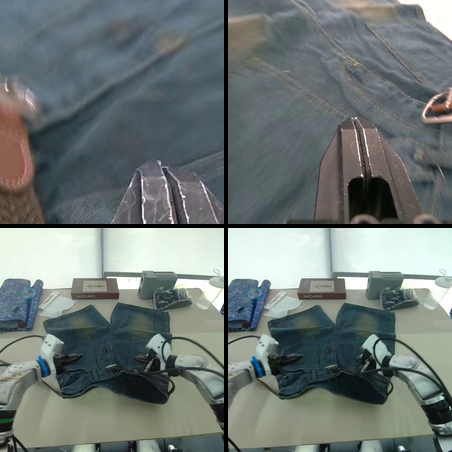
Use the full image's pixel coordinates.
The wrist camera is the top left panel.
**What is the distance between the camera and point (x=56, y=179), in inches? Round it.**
6

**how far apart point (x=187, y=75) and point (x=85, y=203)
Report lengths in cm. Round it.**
9

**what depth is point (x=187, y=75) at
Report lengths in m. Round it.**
0.18

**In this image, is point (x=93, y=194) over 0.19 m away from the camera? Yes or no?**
No.

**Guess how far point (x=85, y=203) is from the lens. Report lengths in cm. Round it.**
14

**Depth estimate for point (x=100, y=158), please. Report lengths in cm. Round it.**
15

